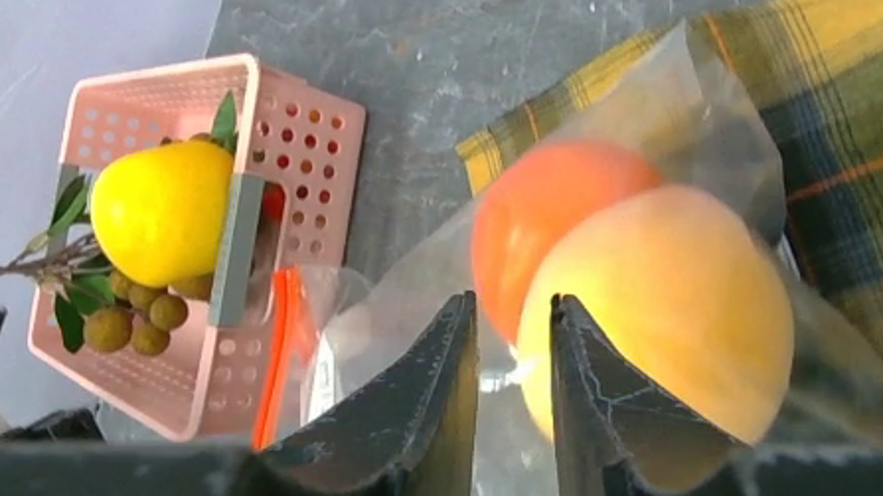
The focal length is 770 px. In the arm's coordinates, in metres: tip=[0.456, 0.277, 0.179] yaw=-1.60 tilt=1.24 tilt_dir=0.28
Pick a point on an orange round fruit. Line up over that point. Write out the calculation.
Orange round fruit: pixel (668, 271)
Going straight down, the gripper lands at: (669, 325)
Offset right in the image: about -0.002 m
Offset up in the image: about 0.015 m
Image right, in the arm's axes = (cos(yaw), sin(yaw)) = (cos(-1.60), sin(-1.60)) = (-0.029, -1.000)
Image up, in the arm's axes = (-sin(yaw), cos(yaw)) = (1.000, -0.029)
Move = offset right * image right + offset up * image up = -0.002 * (-0.029, -1.000) + 0.015 * (1.000, -0.029) = (0.015, 0.002) m
New position = tip + move = (0.456, 0.277) + (0.015, 0.002) = (0.471, 0.279) m
Length of the move = sqrt(0.015^2 + 0.002^2) = 0.015 m
Already lined up (within 0.02 m)? 0.015 < 0.02, so yes
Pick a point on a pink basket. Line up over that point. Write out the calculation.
Pink basket: pixel (299, 145)
Going straight down, the gripper lands at: (669, 325)
Offset right in the image: about -0.262 m
Offset up in the image: about 0.119 m
Image right, in the arm's axes = (cos(yaw), sin(yaw)) = (cos(-1.60), sin(-1.60)) = (-0.029, -1.000)
Image up, in the arm's axes = (-sin(yaw), cos(yaw)) = (1.000, -0.029)
Move = offset right * image right + offset up * image up = -0.262 * (-0.029, -1.000) + 0.119 * (1.000, -0.029) = (0.127, 0.259) m
New position = tip + move = (0.456, 0.277) + (0.127, 0.259) = (0.583, 0.536) m
Length of the move = sqrt(0.127^2 + 0.259^2) = 0.288 m
Already lined up (within 0.02 m)? 0.288 >= 0.02, so no
